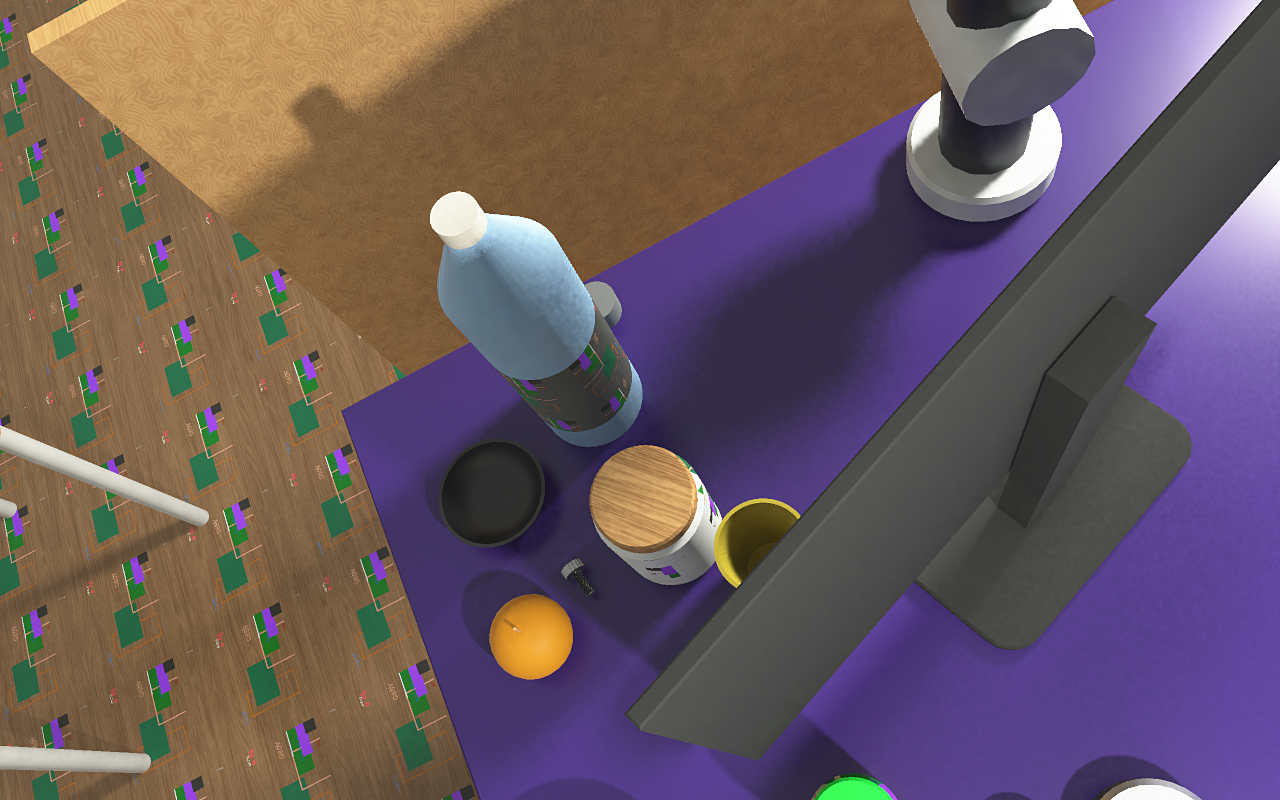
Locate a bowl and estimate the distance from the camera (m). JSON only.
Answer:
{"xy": [491, 493], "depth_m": 0.876}

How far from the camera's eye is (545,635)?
771 millimetres

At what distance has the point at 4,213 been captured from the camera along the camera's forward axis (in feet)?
6.667

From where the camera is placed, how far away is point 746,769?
2.485 feet

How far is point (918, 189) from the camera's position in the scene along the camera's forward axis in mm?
876

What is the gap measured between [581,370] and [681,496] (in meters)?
0.118

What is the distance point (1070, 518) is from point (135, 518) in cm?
150.5

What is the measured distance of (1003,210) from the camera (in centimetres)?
84.8

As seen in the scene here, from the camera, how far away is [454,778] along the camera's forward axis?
144.7cm

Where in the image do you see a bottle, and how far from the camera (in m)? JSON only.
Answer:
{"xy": [534, 321], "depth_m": 0.661}

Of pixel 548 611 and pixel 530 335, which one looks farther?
pixel 548 611

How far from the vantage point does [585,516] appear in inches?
33.63

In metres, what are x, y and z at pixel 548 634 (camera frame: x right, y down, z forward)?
(-0.068, 0.175, 0.772)

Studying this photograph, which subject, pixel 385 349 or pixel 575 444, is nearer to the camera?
pixel 575 444

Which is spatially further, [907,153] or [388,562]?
[388,562]

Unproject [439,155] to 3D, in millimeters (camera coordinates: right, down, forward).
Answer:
(-191, -233, 984)

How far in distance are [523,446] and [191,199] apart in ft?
4.498

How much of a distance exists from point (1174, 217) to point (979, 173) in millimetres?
328

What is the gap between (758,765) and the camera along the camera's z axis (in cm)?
75.7
